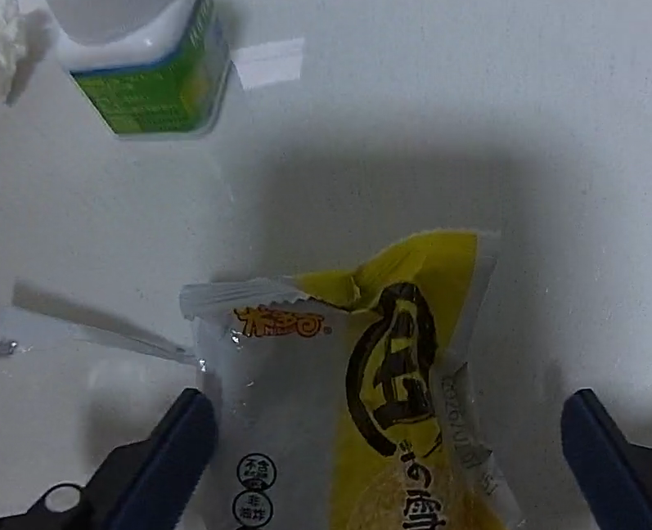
Q: the spot at pixel (x=84, y=527) vs the spot at pixel (x=252, y=147), which is further away
A: The spot at pixel (x=252, y=147)
Q: The spot at pixel (x=485, y=481) and the spot at pixel (x=84, y=527): distance? A rough figure will do.
A: 9 cm
Q: If you stretched a string from the spot at pixel (x=326, y=349) straight to the spot at pixel (x=439, y=163), how long would it be? A rough figure will do.
A: 7 cm
Q: Guess how far the spot at pixel (x=485, y=481) is from the lens. A rough figure will do.
A: 11 cm
Q: What's the camera's distance to the spot at pixel (x=439, y=163)? A rough figure will do.
A: 15 cm
Q: I'd like to know which is nearer the camera: the spot at pixel (x=491, y=105) or the spot at pixel (x=294, y=329).
A: The spot at pixel (x=294, y=329)
Q: Tell me how far into the scene the spot at pixel (x=326, y=349) sits, measured from the camera. A rough figure will do.
A: 13 cm
